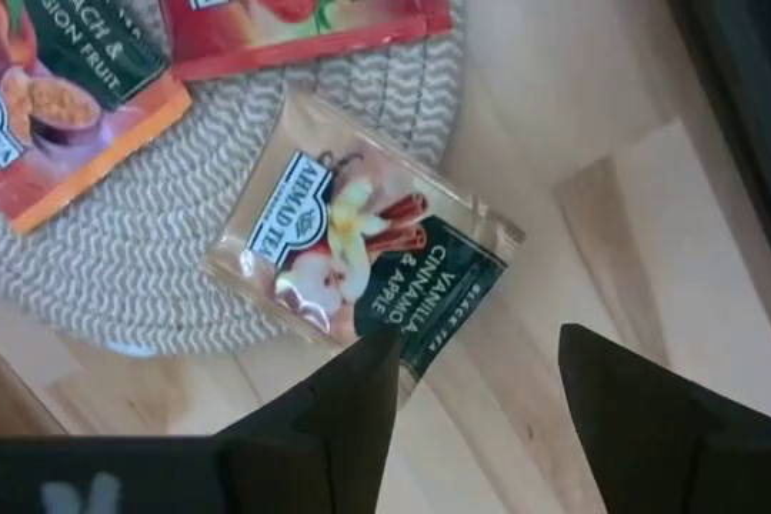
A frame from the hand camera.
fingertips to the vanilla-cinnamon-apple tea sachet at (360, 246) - 45 millimetres
